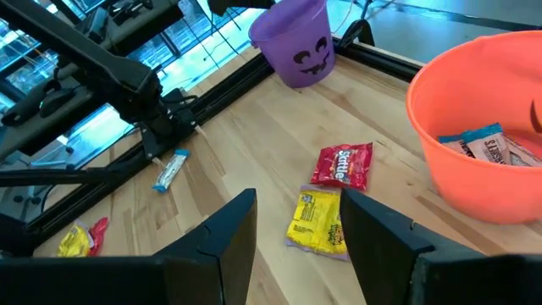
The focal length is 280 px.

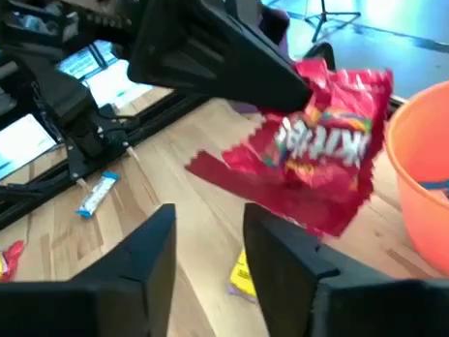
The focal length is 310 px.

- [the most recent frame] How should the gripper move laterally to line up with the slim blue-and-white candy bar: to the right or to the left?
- left
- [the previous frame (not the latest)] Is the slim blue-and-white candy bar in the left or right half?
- left
